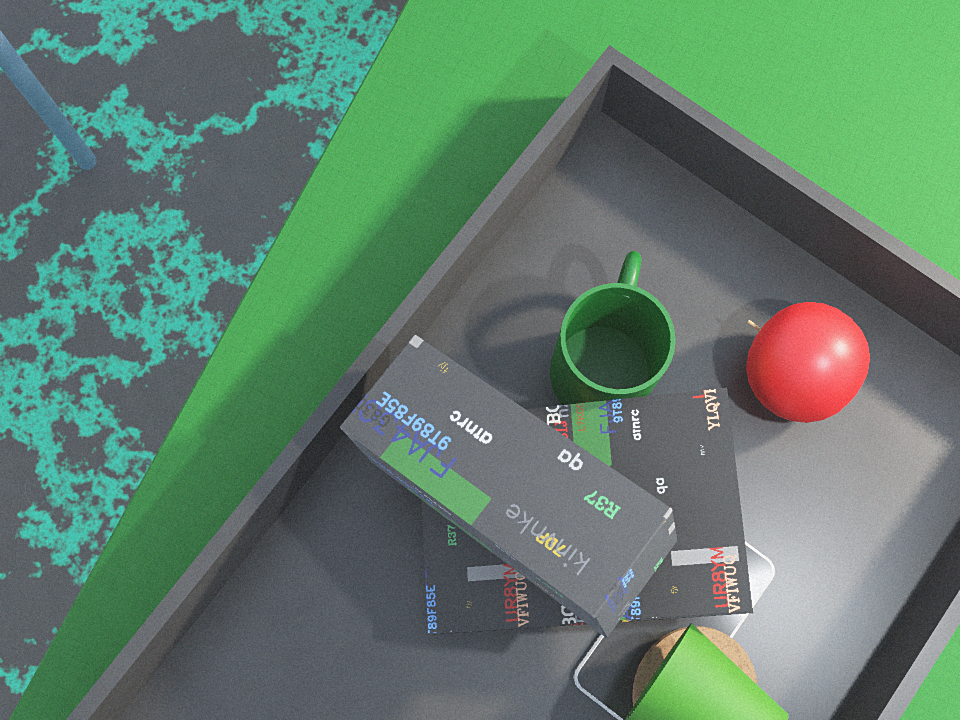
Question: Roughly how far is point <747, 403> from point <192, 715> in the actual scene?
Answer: Around 17.1 inches, point to point.

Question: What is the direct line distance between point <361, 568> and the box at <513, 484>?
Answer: Estimated: 7.0 inches.

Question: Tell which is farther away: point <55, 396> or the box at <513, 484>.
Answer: Probably point <55, 396>.

